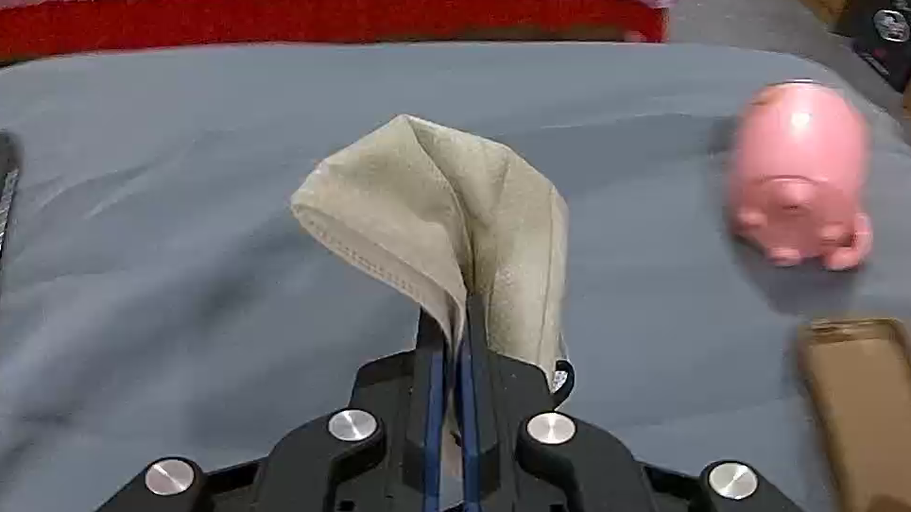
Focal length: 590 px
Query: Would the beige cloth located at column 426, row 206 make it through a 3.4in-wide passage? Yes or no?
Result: yes
